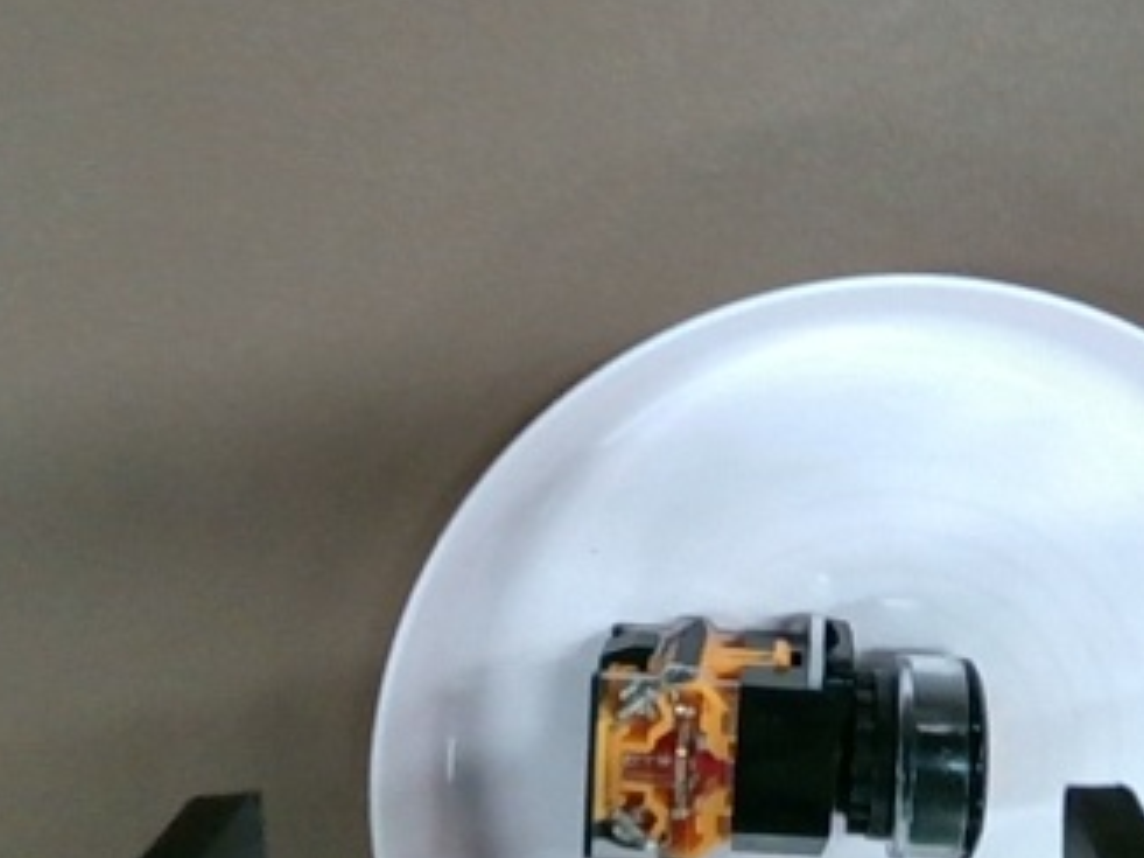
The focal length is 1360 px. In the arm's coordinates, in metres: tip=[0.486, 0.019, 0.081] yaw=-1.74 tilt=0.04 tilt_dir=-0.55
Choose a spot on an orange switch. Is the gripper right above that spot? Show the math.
Orange switch: at (778, 747)
Going straight down, the gripper lands at: (680, 629)
Offset right in the picture ≈ 0.016 m
Offset up in the picture ≈ -0.016 m
Picture right, in the arm's axes = (cos(yaw), sin(yaw)) = (cos(-1.74), sin(-1.74)) = (-0.168, -0.986)
Picture up, in the arm's axes = (-sin(yaw), cos(yaw)) = (0.986, -0.168)
Move = offset right × picture right + offset up × picture up = 0.016 × (-0.168, -0.986) + (-0.016) × (0.986, -0.168) = (-0.018, -0.013) m
New position = tip + move = (0.486, 0.019) + (-0.018, -0.013) = (0.468, 0.006) m
Distance to move = √((-0.018)² + (-0.013)²) = 0.022 m
Lined up (within 0.02 m)? 0.022 ≥ 0.02, so no
